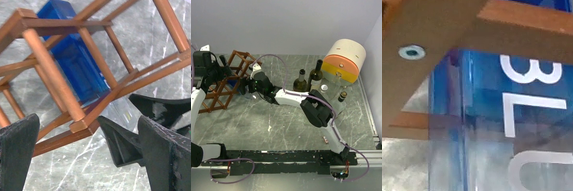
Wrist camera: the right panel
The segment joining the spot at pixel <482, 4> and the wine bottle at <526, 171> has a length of 8 cm.
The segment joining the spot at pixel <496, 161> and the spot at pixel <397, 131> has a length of 7 cm.
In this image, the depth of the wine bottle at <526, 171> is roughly 16 cm.
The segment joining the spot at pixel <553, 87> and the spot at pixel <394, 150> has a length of 16 cm.
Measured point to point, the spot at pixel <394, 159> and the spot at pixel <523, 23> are 20 cm apart.
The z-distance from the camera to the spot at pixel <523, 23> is 12 cm.
